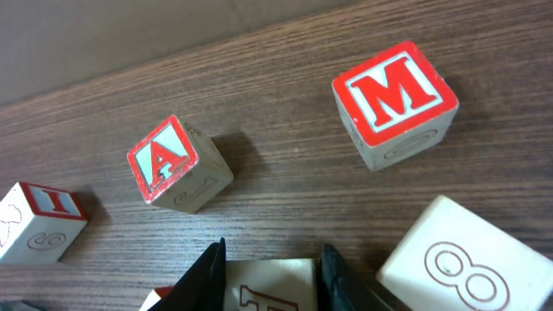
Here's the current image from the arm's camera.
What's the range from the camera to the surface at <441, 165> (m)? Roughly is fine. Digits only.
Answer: 0.11
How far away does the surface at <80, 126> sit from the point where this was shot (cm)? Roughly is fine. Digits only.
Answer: 19
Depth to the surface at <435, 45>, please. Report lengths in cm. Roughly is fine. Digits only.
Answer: 12
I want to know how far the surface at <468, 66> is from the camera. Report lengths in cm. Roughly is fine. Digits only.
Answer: 12
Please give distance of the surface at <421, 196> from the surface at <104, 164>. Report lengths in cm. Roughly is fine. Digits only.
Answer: 18
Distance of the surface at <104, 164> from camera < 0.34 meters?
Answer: Yes
